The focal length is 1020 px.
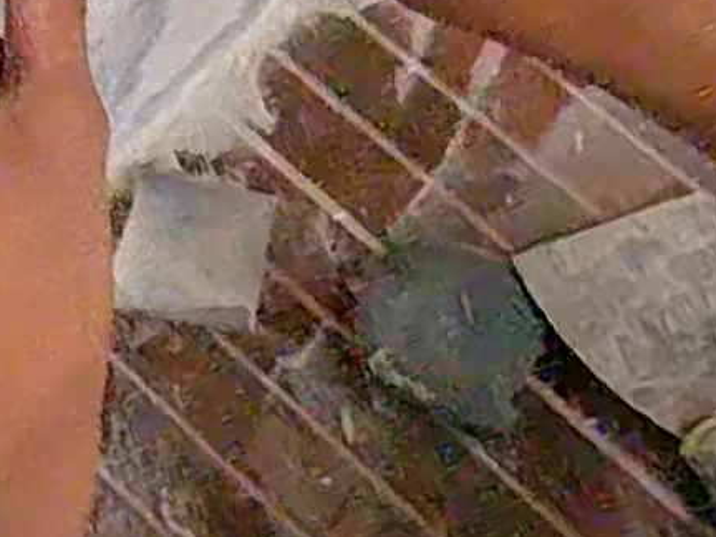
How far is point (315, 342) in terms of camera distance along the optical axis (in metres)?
0.449

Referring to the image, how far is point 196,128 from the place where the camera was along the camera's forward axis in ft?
1.526

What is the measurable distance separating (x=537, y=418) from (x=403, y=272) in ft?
0.277

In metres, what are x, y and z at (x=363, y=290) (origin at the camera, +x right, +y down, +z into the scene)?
(0.001, 0.010, 0.459)

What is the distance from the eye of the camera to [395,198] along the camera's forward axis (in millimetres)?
473

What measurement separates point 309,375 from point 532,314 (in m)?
0.100

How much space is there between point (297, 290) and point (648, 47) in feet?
0.703

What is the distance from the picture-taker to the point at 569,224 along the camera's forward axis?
46.5 cm

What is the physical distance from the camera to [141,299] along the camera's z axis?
0.438 metres

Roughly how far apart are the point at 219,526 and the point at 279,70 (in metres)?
0.211

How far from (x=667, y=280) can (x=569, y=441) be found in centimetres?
8.3

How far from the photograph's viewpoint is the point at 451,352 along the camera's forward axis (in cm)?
45.6

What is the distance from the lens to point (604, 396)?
0.453 meters

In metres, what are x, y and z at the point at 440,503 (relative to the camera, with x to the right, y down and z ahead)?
(0.033, 0.100, 0.445)

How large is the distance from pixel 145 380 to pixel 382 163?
148mm

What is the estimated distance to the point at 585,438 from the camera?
455mm

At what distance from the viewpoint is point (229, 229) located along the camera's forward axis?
45.2 cm

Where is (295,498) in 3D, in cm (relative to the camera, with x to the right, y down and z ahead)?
(-2.8, 9.8, 43.7)
